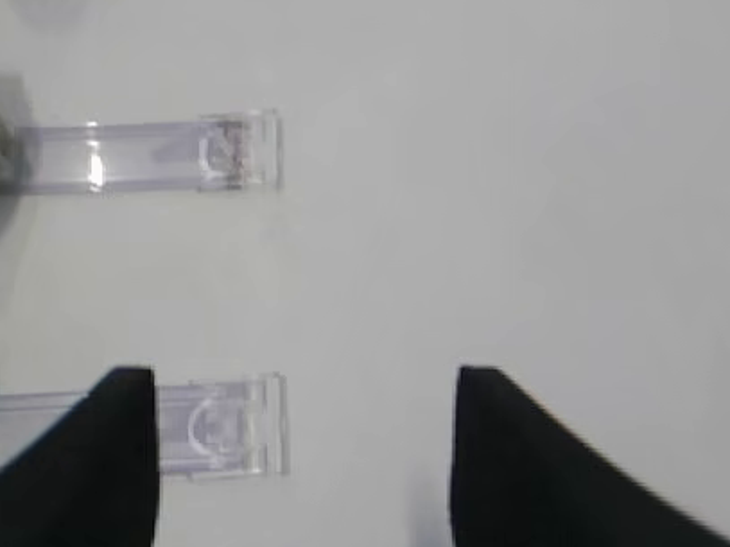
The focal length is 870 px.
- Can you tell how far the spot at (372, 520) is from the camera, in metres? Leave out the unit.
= 0.330
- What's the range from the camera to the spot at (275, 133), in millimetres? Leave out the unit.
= 397
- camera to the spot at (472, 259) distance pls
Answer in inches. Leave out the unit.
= 14.8
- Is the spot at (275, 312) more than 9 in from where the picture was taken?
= Yep
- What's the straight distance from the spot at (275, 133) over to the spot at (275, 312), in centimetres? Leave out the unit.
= 8.8
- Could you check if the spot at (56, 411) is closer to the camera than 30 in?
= Yep
